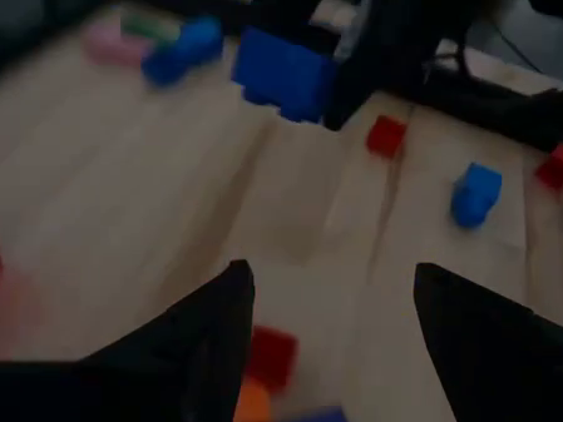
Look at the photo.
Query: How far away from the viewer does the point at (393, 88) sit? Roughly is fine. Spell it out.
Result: forty-eight centimetres
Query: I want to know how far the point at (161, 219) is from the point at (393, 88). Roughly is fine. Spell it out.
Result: thirty-two centimetres
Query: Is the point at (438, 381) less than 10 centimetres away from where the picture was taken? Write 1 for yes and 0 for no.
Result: 0
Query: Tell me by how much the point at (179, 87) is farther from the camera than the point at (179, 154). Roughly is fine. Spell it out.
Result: six centimetres
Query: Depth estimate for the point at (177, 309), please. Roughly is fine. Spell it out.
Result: eight centimetres
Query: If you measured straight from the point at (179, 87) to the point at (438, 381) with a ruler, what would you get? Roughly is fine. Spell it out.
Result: thirty-seven centimetres
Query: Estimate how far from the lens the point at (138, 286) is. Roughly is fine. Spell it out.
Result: twenty-nine centimetres
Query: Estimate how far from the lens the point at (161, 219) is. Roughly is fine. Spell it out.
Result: thirty-three centimetres
